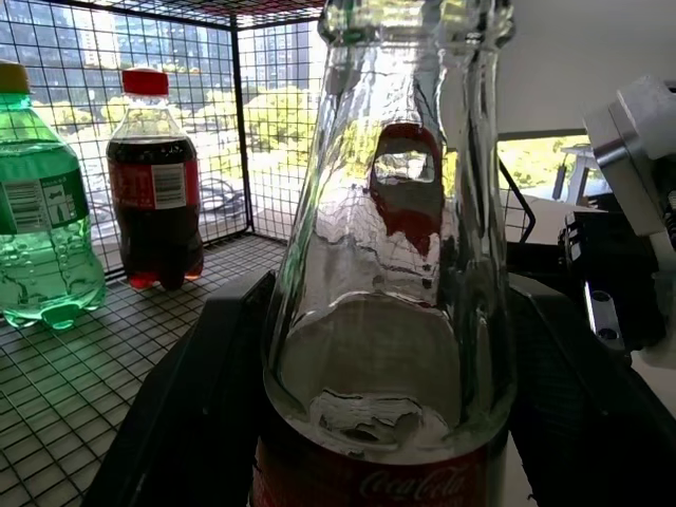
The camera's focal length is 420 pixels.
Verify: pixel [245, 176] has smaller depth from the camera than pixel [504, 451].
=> no
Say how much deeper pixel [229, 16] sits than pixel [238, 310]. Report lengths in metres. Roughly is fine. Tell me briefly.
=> Pixel [229, 16] is farther by 0.28 m.
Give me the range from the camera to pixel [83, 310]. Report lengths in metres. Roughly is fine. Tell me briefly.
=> I'd estimate 0.28 m.
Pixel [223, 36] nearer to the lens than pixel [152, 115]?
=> no
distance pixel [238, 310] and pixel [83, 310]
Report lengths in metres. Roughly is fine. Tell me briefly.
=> Around 0.27 m.
